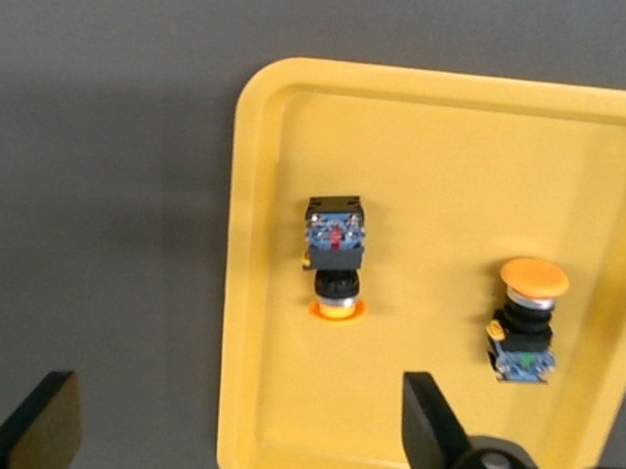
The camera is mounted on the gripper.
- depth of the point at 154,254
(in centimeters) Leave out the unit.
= 38.7
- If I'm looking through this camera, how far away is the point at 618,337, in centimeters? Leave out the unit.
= 36.6
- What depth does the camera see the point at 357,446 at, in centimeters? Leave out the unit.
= 44.6
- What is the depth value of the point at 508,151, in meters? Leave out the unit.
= 0.345
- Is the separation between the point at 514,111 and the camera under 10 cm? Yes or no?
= no
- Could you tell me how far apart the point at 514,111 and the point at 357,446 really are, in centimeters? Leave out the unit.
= 27.7
